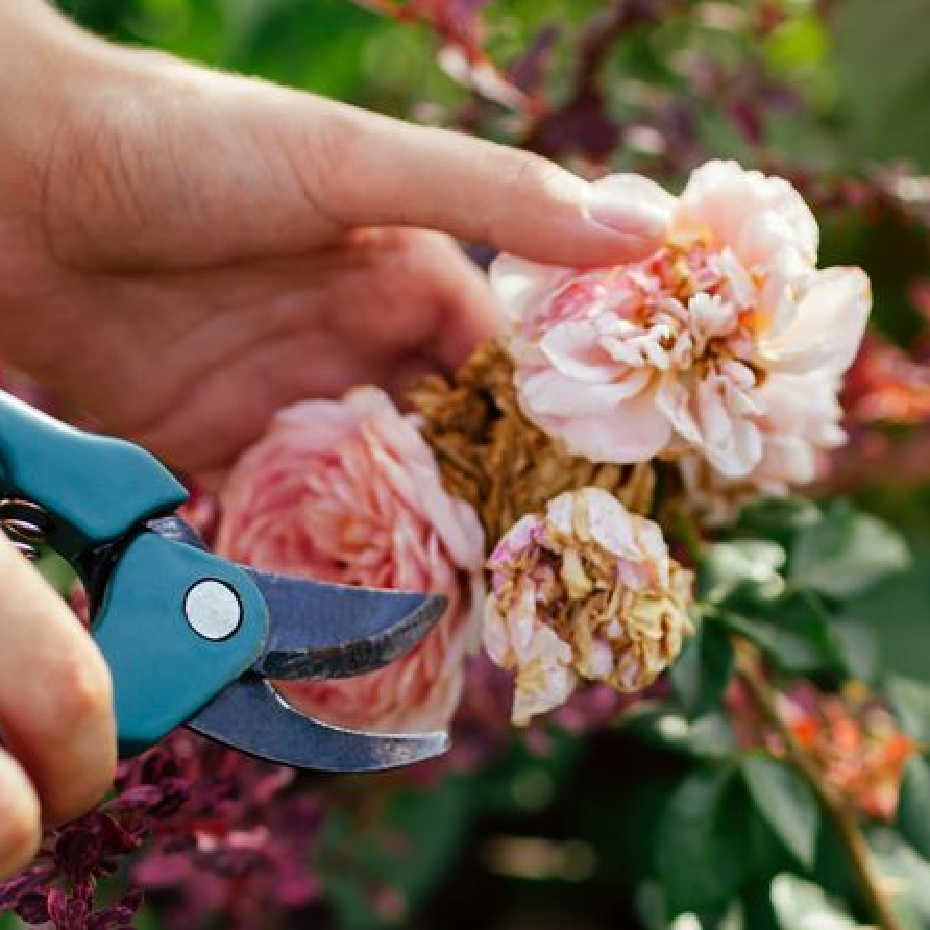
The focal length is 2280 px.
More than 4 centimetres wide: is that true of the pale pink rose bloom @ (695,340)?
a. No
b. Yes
b.
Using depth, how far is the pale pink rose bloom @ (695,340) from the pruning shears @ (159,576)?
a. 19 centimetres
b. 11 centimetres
b.
